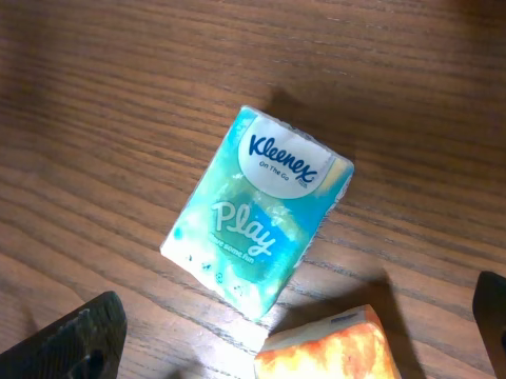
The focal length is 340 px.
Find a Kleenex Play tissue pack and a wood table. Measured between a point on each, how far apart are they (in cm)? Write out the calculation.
Kleenex Play tissue pack: at (261, 222), depth ≈ 13.3 cm
Wood table: at (503, 105), depth ≈ 14.5 cm
Difference across the image ≈ 11.3 cm
Depth difference = 14.5 − 13.3 = 1.2 cm
Distance = √(difference across the image² + depth difference²) = √(11.3² + 1.2²) = 11.4 cm
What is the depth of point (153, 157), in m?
0.175
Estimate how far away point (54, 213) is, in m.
0.185
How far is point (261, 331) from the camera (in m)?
0.162
